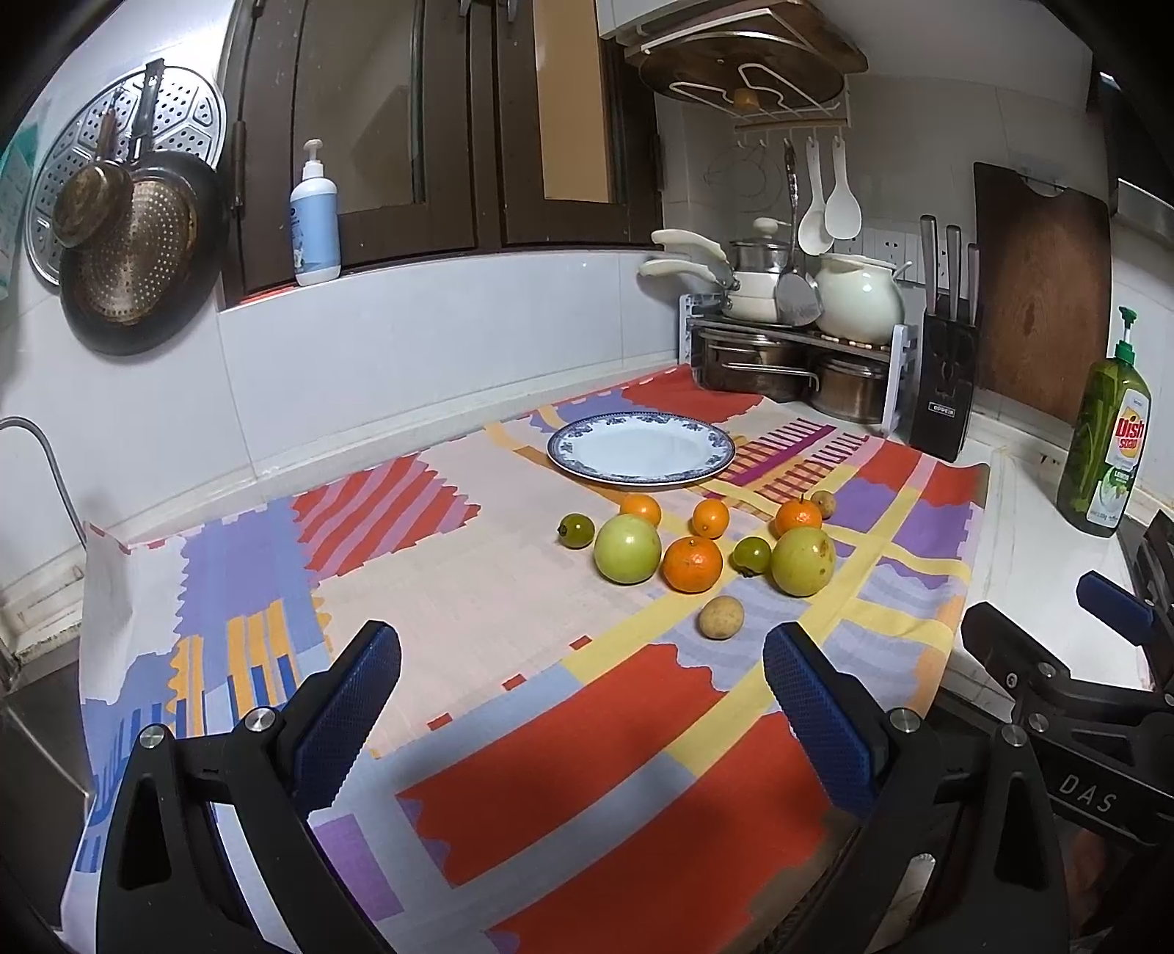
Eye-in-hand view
- Is the measured width of the small round fruit @ (x=625, y=544) below 7.3 cm?
- Yep.
- is the patterned cloth @ (x=572, y=773) farther from the camera than the plate @ (x=633, y=448) or closer? one word please
- Closer.
- The small round fruit @ (x=625, y=544) stays put; if you carried the large green fruit @ (x=805, y=551) there, would you move it right or left across the image?
- Left.
- left or right: which way does the patterned cloth @ (x=572, y=773) go to reach the large green fruit @ (x=805, y=551)?
- Right.
- camera frame: the location of the plate @ (x=633, y=448) relative to the large green fruit @ (x=805, y=551), as left/right, up/down, forward/back distances? Measure in centimeters.
- Left: 8.8 cm, then up: 9.6 cm, then forward: 26.3 cm.
- The plate @ (x=633, y=448) is fixed. To meet it, should the small round fruit @ (x=625, y=544) go farther from the camera or closer to the camera? Reply with one of those two words.
- Farther.
- To reach the large green fruit @ (x=805, y=551) in this image, which way should the patterned cloth @ (x=572, y=773) go vertically?
- Up.
